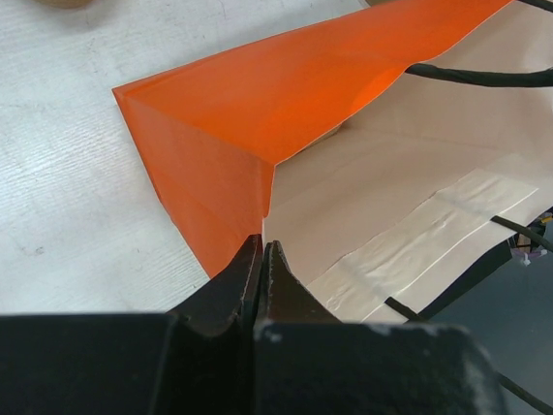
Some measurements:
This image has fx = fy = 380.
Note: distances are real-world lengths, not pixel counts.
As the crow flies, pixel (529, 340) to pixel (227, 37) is 0.607 meters.
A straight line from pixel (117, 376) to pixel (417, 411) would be 0.023 meters long.
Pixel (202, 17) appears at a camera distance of 0.384 meters.
